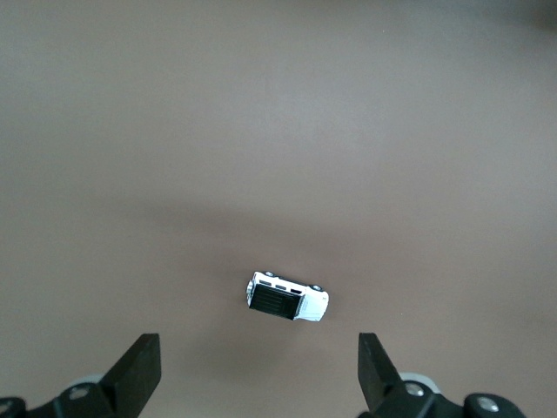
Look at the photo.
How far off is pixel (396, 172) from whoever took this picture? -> 53.1 cm.
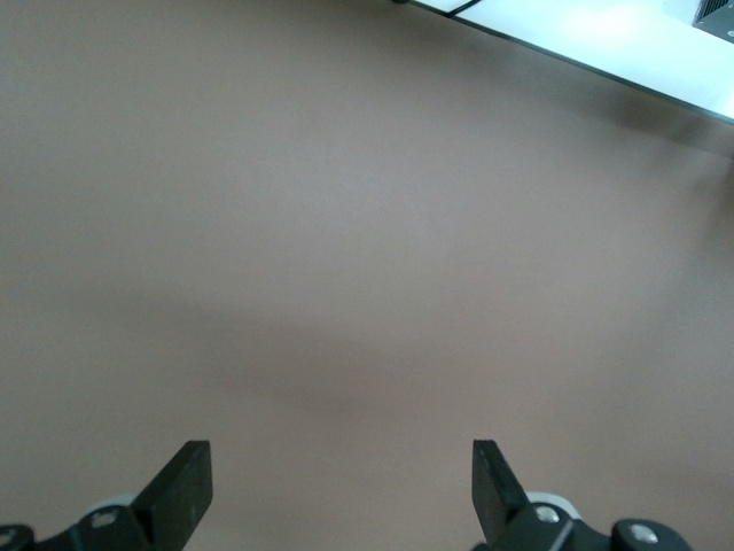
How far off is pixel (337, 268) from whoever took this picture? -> 59.3 cm.
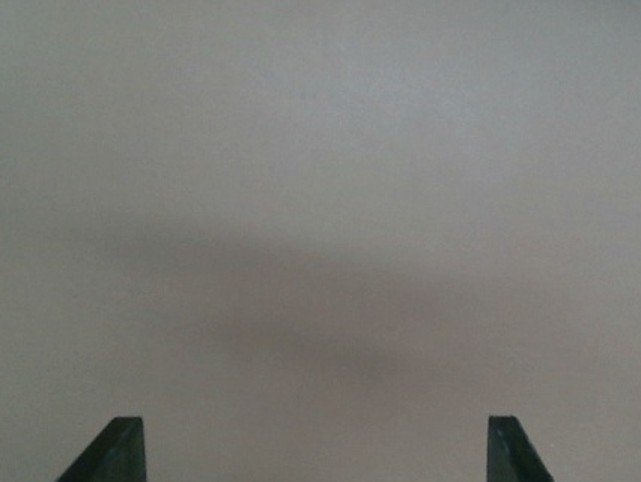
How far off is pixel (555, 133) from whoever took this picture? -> 51.5 cm.
